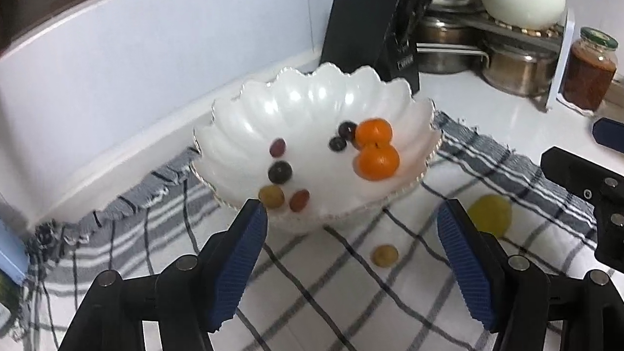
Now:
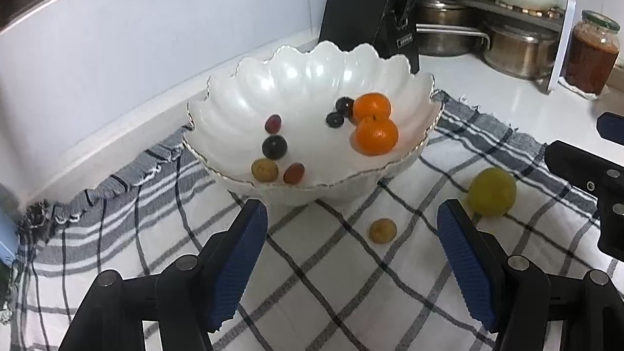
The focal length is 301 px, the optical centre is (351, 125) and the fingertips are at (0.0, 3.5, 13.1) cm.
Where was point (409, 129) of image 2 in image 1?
[410, 154]
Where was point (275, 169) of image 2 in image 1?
[281, 196]
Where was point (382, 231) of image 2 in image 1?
[384, 256]
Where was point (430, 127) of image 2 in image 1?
[430, 154]
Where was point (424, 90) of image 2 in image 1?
[425, 116]
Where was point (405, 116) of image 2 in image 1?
[406, 141]
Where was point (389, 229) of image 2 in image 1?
[390, 254]
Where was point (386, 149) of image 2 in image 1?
[387, 174]
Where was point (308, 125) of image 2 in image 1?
[312, 150]
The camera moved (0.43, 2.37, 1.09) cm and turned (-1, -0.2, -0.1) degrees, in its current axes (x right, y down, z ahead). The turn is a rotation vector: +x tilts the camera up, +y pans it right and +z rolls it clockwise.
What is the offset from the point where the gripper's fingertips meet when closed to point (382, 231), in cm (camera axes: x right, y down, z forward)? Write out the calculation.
Match in image 1: (384, 256)
Lens distortion: too large to triangulate
Estimated depth ≈ 24.1 cm
Right of the camera ≈ 2.6 cm
Down from the camera ≈ 8.9 cm
Offset = (right, down, depth) − fingertips = (2.6, 8.9, 24.1) − (0.0, 3.5, 13.1) = (2.6, 5.4, 11.0) cm
Between the fingers? no
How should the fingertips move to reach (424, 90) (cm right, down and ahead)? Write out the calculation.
Match in image 1: (425, 116)
Lens distortion: small
Corrected for the turn = (425, 116) rotated by (1, 0.2, 0.1) degrees = (426, 111)
Shift in y = 111 − 90 = 21 px
Pixels from centre = 111 − 125 = -14 px
Depth = (focal length × move down − pixels from centre × move ahead) ÷ shift = (301 × 2.37 − (-14) × 1.09) ÷ 21 = (713.37 − (-15.26)) ÷ 21 = 728.63 ÷ 21 = 34.7 cm
Right of the camera ≈ 8.6 cm
Down from the camera ≈ -4.1 cm
Offset = (right, down, depth) − fingertips = (8.6, -4.1, 34.7) − (0.0, 3.5, 13.1) = (8.6, -7.6, 21.6) cm
Between the fingers? no
